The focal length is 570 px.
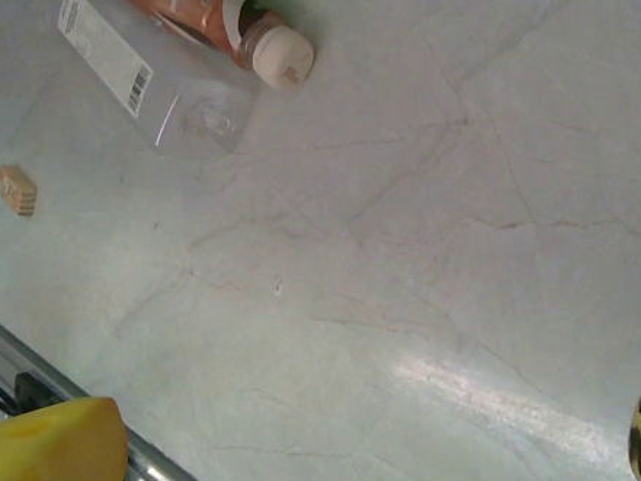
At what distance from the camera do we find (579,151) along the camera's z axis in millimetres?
230

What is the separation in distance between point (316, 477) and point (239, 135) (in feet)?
0.711

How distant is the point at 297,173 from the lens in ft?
1.120

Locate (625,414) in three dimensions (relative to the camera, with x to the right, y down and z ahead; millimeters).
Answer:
(125, 71, 226)

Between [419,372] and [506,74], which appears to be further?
[419,372]

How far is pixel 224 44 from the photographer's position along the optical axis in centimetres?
32.2

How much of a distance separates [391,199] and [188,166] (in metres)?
0.179

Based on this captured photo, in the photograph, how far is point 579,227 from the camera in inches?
9.15

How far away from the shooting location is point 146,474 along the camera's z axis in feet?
1.572

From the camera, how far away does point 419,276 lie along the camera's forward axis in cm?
28.9

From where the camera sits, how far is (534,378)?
9.93 inches

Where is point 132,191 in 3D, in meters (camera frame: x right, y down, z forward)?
(-0.148, -0.040, 0.464)

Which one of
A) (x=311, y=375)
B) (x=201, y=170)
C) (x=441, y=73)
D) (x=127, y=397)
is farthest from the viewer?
(x=127, y=397)

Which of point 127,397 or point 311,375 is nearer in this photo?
point 311,375

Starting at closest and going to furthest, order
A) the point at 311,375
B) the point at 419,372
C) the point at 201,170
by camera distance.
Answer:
the point at 419,372 → the point at 311,375 → the point at 201,170

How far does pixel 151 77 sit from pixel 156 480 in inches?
12.40

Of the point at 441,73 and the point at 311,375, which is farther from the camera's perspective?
the point at 311,375

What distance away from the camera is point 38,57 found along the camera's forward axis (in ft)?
1.850

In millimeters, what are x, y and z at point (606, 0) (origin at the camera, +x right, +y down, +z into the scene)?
(116, -97, 217)

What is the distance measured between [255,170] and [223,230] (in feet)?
0.169

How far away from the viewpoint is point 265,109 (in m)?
0.356

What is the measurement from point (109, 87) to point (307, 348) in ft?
0.668

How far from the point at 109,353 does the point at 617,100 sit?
1.448 feet
